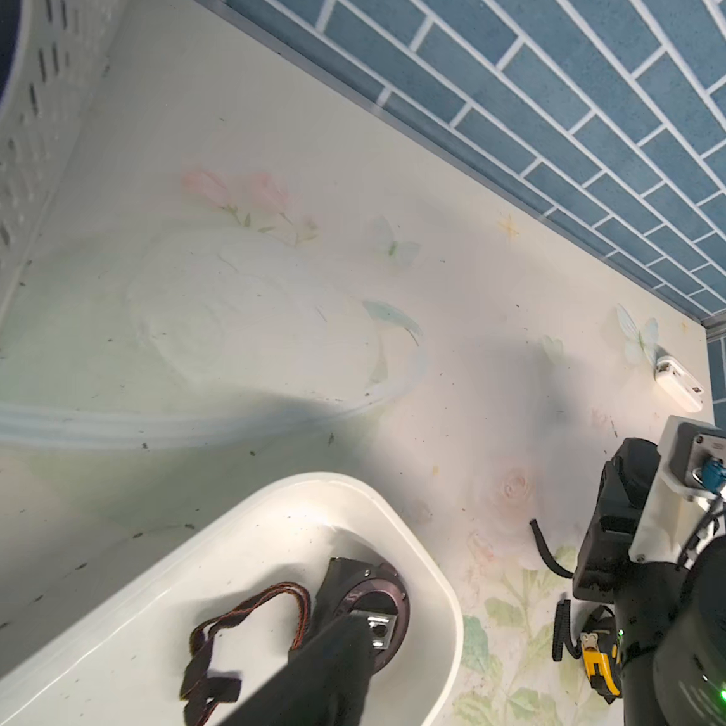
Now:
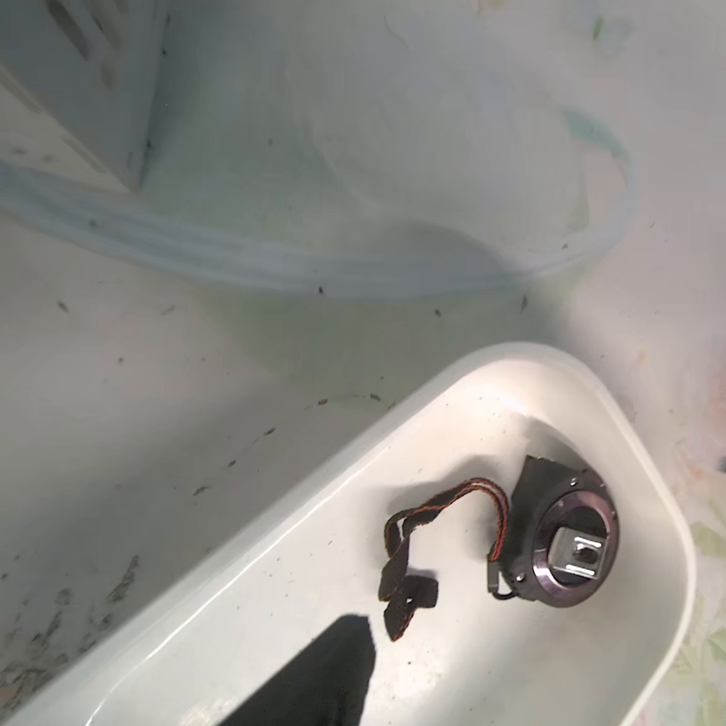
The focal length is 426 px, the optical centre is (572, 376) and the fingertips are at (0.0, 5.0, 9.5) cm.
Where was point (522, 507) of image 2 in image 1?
[323, 601]
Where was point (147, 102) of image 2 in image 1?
[0, 320]
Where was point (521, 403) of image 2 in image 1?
[327, 517]
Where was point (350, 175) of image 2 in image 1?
[179, 359]
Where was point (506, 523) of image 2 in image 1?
[308, 617]
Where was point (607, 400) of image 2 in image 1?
[382, 505]
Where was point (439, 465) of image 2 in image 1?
[247, 576]
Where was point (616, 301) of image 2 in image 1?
[411, 431]
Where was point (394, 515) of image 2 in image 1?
[200, 624]
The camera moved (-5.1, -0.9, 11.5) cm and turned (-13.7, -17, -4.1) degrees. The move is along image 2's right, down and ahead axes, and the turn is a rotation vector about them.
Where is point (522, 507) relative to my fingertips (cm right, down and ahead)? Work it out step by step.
In image 1: (323, 601)
Lens distortion: small, but non-square pixels can throw off triangulation
Depth: about 21.6 cm
Right of the camera: about -2.5 cm
Down from the camera: about 6.2 cm
From the fingertips = (right, down, depth) - fingertips = (-2.5, 6.2, 21.6) - (0.0, 5.0, 9.5) = (-2.5, 1.2, 12.1) cm
Between the fingers? no
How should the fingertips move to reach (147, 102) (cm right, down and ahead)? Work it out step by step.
In image 1: (0, 320)
Lens distortion: small, but non-square pixels can throw off triangulation
Depth: about 15.6 cm
Right of the camera: about -15.6 cm
Down from the camera: about -9.5 cm
From the fingertips = (right, down, depth) - fingertips = (-15.6, -9.5, 15.6) - (0.0, 5.0, 9.5) = (-15.6, -14.5, 6.1) cm
Between the fingers? no
